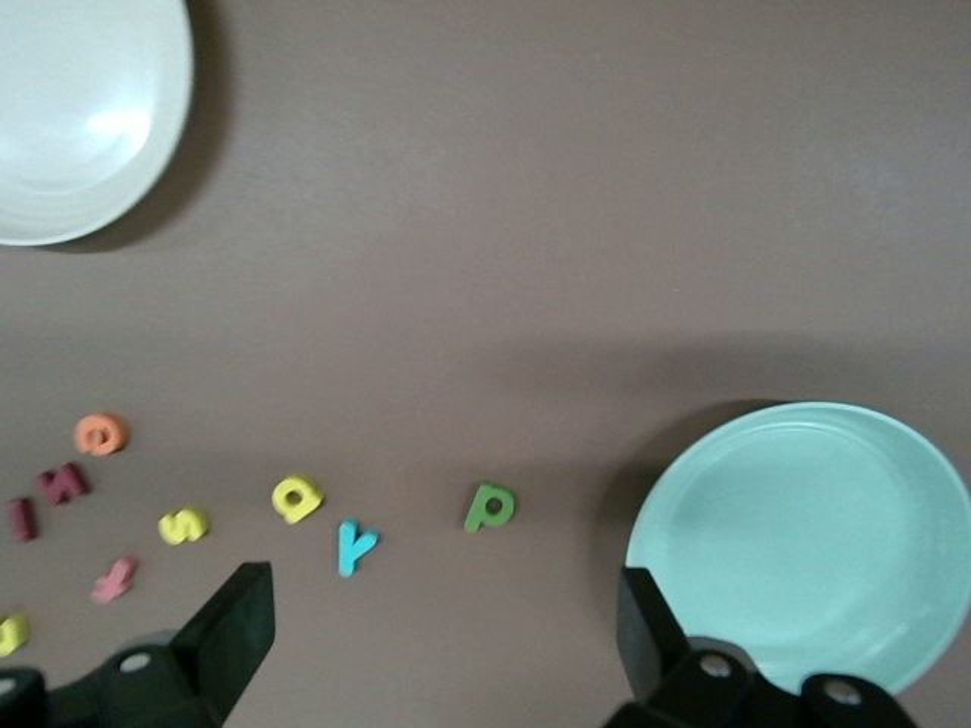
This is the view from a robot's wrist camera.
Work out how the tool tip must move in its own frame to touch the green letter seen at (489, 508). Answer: right by 1.3 centimetres / down by 5.0 centimetres / forward by 19.1 centimetres
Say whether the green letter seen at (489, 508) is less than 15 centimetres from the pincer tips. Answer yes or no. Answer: no
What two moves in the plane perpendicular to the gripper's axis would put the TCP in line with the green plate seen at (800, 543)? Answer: right by 20.1 centimetres / down by 6.9 centimetres
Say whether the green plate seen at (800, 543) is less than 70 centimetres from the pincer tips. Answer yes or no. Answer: yes
